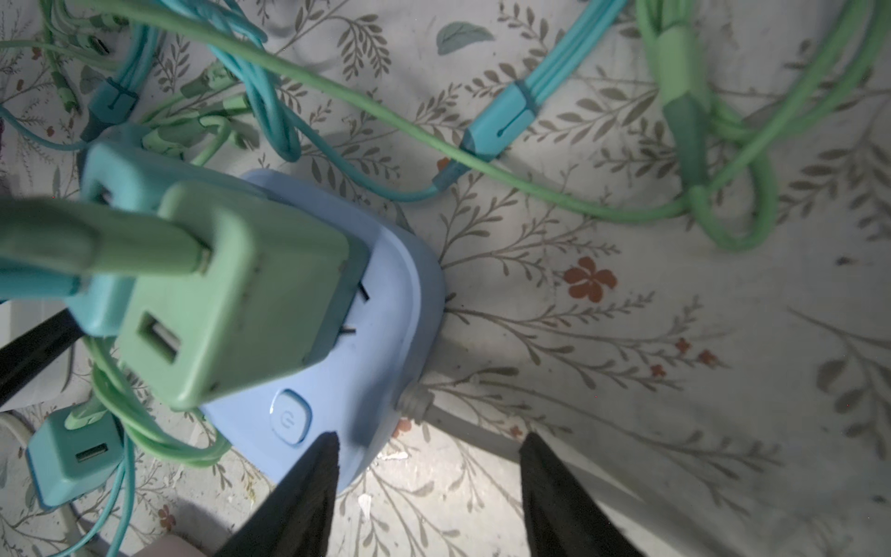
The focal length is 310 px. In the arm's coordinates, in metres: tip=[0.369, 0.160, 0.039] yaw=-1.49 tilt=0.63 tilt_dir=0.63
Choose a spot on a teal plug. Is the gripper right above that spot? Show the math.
Teal plug: at (72, 457)
Where the gripper would land: (449, 419)
Offset right in the image ≈ -0.206 m
Offset up in the image ≈ -0.040 m
Image right, in the arm's axes = (cos(yaw), sin(yaw)) = (cos(-1.49), sin(-1.49)) = (0.081, -0.997)
Image up, in the arm's axes = (-sin(yaw), cos(yaw)) = (0.997, 0.081)
Move = offset right × image right + offset up × image up = -0.206 × (0.081, -0.997) + (-0.040) × (0.997, 0.081) = (-0.057, 0.202) m
New position = tip + move = (0.369, 0.160) + (-0.057, 0.202) = (0.312, 0.362) m
Distance to move = √((-0.057)² + 0.202²) = 0.210 m
Lined up (within 0.02 m)? 0.210 ≥ 0.02, so no
